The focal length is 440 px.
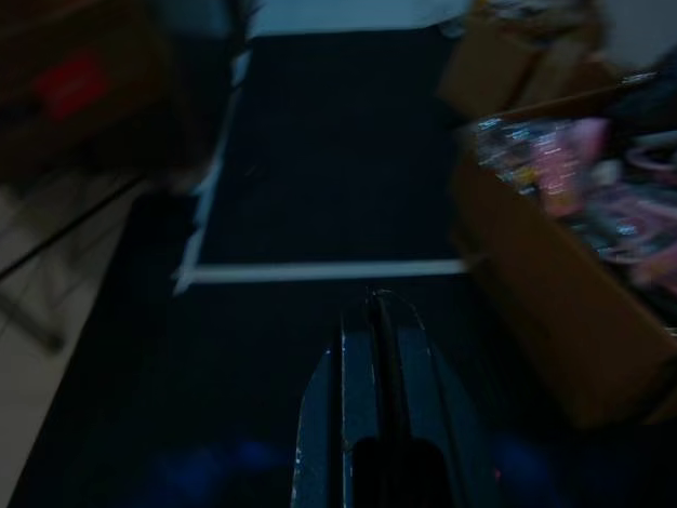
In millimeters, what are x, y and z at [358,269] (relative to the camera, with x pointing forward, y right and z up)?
(1001, 45, -35)

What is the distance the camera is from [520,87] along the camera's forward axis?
1.111 meters

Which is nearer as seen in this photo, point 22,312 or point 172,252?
point 22,312

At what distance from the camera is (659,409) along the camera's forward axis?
61.2 centimetres

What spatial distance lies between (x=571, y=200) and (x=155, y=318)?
0.817 metres

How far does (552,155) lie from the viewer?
0.649 metres

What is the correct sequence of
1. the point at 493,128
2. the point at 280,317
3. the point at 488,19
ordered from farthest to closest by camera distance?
the point at 488,19 > the point at 280,317 > the point at 493,128

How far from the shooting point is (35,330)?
2.848 ft

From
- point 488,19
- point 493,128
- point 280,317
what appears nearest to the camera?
point 493,128

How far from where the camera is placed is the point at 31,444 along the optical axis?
79.2 centimetres

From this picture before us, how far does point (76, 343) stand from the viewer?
3.002ft

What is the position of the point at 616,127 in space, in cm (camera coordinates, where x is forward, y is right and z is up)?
(77.3, 49.1, 22.4)

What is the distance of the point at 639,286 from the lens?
0.569m

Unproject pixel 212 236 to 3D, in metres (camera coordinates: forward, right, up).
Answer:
(1.095, -0.312, 0.044)

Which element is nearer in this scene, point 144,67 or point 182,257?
point 144,67

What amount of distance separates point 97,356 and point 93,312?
0.369ft

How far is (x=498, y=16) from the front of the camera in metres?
1.130

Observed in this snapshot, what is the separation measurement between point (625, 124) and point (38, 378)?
1.185 meters

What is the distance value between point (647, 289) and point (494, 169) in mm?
282

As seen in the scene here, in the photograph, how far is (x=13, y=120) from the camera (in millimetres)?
616

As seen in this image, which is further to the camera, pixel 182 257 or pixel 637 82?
pixel 182 257

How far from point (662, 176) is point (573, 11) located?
63.5 cm

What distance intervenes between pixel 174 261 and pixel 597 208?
86.9 centimetres
